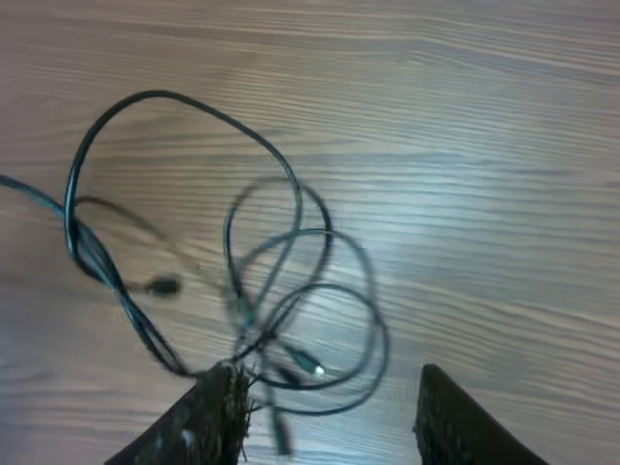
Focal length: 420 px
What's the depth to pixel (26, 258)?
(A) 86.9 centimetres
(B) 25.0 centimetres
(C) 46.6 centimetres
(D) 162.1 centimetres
(C)

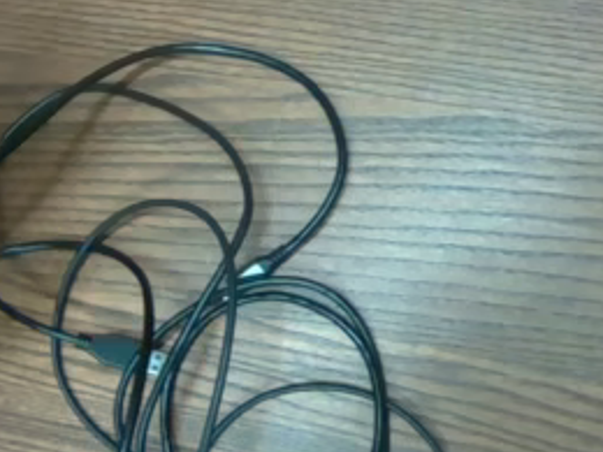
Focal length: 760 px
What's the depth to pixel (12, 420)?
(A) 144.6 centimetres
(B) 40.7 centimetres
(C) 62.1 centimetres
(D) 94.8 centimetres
(B)

